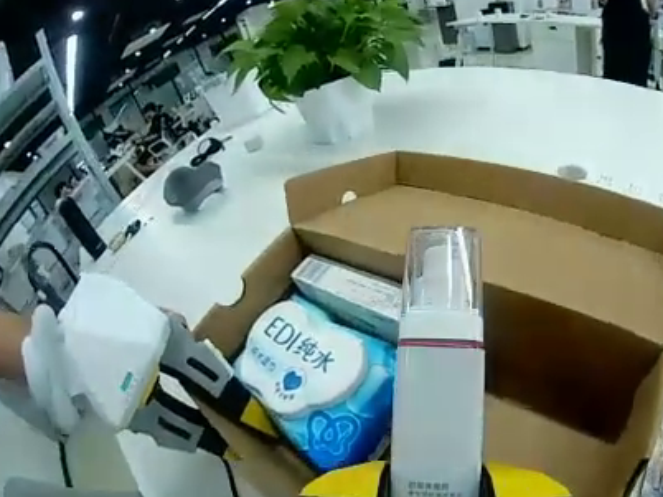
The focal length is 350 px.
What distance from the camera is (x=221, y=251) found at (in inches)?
20.54

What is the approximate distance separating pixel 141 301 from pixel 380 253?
0.154m

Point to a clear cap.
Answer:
[444, 266]

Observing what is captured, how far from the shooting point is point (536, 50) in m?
2.299

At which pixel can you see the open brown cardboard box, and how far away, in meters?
(596, 246), 0.208 meters

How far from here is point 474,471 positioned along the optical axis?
7.8cm

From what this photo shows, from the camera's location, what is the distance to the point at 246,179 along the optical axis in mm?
725

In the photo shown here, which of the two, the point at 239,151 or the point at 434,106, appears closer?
the point at 434,106

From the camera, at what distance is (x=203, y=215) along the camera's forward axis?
2.217ft

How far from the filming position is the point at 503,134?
1.614ft

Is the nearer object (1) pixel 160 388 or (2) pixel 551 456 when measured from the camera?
(2) pixel 551 456

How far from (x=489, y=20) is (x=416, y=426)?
3754 millimetres

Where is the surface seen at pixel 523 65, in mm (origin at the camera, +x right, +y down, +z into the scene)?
(1820, -2050, 2917)

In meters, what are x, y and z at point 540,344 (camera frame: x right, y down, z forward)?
(0.118, 0.053, 0.167)

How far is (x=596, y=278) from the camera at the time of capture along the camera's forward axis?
165 millimetres

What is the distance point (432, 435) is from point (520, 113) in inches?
25.04

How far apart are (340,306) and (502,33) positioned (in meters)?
4.308

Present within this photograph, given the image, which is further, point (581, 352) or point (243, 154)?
point (243, 154)

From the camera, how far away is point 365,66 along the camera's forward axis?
56.0 cm
